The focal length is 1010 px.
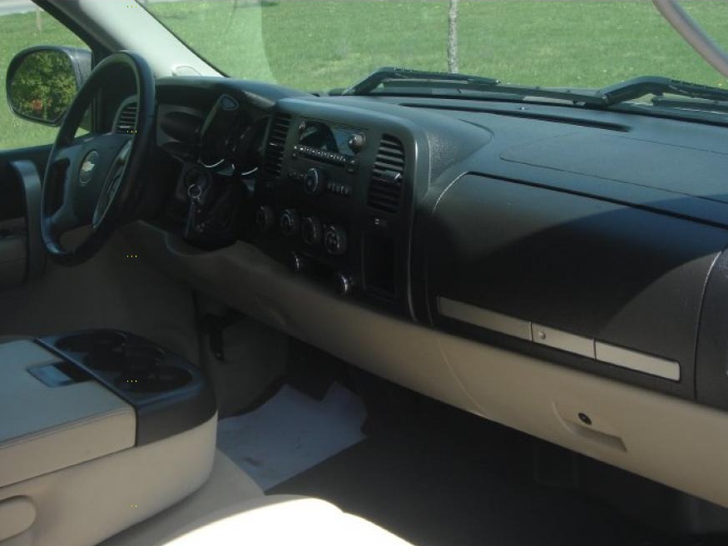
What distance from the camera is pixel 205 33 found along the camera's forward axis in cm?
342

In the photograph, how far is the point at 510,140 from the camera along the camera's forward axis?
2494mm

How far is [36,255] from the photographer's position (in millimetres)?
3299

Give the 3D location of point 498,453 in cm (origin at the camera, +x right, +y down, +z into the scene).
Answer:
(40, 54, 301)

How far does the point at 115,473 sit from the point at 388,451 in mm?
1408

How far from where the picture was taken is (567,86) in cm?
287

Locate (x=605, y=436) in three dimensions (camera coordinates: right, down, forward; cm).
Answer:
(55, 37, 229)

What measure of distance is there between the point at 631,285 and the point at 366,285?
772 millimetres

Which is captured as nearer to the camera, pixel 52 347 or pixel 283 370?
pixel 52 347

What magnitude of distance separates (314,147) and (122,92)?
2.77ft

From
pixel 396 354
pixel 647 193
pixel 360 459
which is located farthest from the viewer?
pixel 360 459

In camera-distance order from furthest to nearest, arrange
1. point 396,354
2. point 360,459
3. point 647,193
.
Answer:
point 360,459
point 396,354
point 647,193

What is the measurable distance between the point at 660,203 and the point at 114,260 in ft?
6.72

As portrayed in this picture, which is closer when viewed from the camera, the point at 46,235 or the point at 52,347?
the point at 52,347

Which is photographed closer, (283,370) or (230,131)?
(230,131)

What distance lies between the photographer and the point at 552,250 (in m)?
2.11

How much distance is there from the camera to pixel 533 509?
2871 millimetres

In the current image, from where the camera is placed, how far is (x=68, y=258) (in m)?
2.64

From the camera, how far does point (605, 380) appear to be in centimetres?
209

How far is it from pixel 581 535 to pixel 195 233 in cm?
136

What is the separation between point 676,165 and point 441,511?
1.27m

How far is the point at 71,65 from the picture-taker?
334 cm

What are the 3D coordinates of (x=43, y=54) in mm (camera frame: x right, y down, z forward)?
(-1070, -730, 3404)
